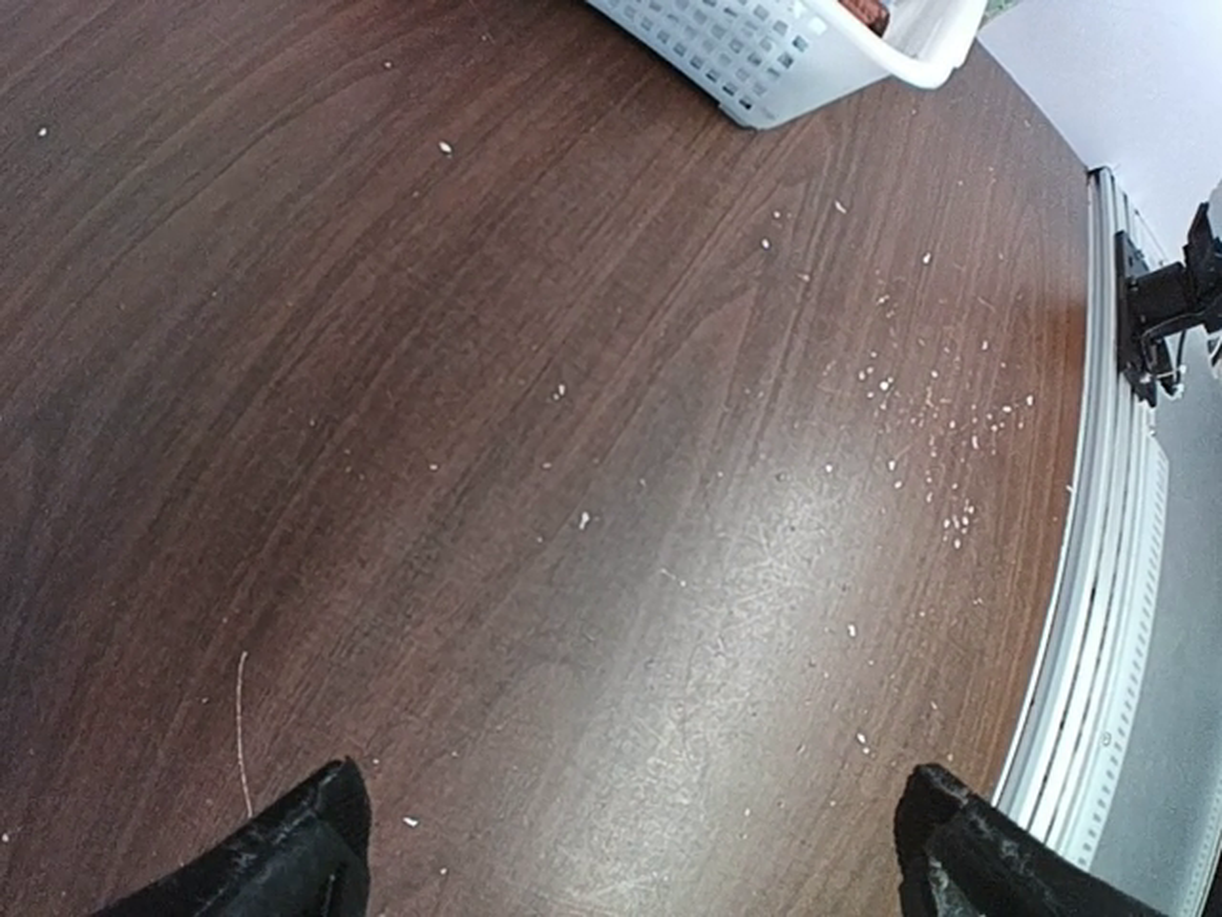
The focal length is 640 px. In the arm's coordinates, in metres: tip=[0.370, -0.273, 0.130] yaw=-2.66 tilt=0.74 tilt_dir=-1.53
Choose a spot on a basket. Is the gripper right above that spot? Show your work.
Basket: pixel (774, 58)
Where the gripper would land: (499, 711)
Gap right in the picture ≈ 0.087 m
Gap up in the picture ≈ 0.261 m
Picture right, in the arm's axes = (cos(yaw), sin(yaw)) = (cos(-2.66), sin(-2.66)) = (-0.886, -0.463)
Picture up, in the arm's axes = (-sin(yaw), cos(yaw)) = (0.463, -0.886)
Move = gap right × picture right + gap up × picture up = 0.087 × (-0.886, -0.463) + 0.261 × (0.463, -0.886) = (0.044, -0.272) m
Target = tip + move = (0.370, -0.273) + (0.044, -0.272) = (0.414, -0.545) m
Distance to move = √(0.044² + (-0.272)²) = 0.276 m
Lined up (within 0.02 m)? 0.276 ≥ 0.02, so no
